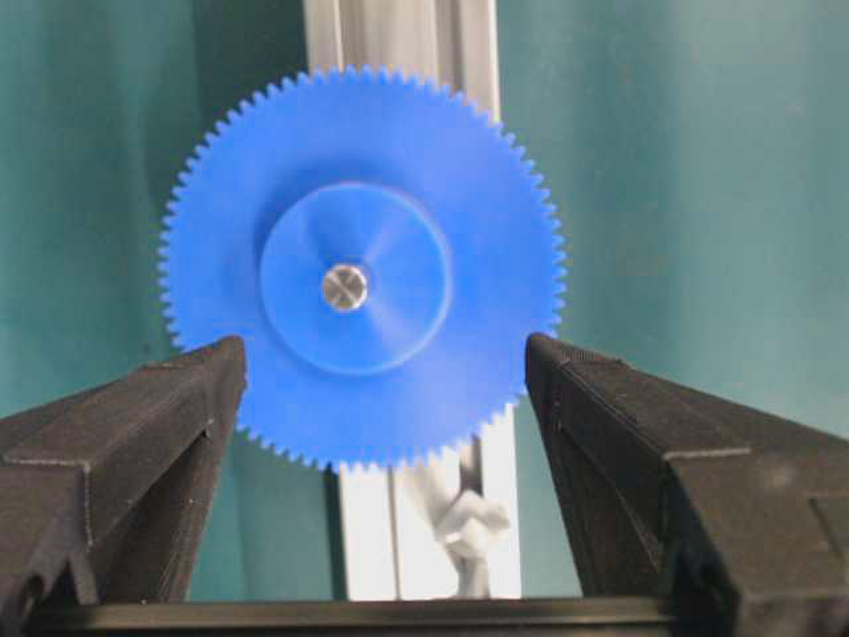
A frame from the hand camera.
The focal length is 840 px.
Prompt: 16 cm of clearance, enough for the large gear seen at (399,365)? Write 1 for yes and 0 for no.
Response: 1

